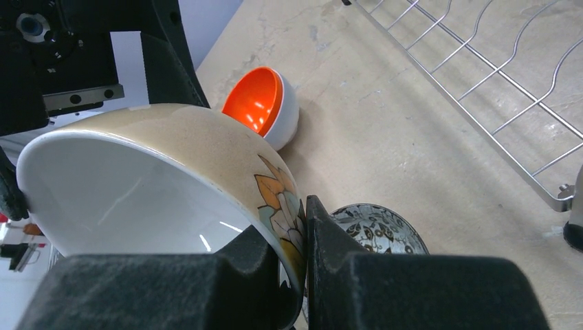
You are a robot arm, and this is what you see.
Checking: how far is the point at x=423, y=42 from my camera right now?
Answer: The estimated depth of the point at x=423, y=42 from the camera is 31.8 centimeters.
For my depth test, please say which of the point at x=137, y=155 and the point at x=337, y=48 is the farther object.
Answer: As for the point at x=137, y=155 and the point at x=337, y=48, the farther away is the point at x=337, y=48.
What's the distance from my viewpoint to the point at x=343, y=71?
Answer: The scene depth at the point at x=343, y=71 is 38.2 centimeters.
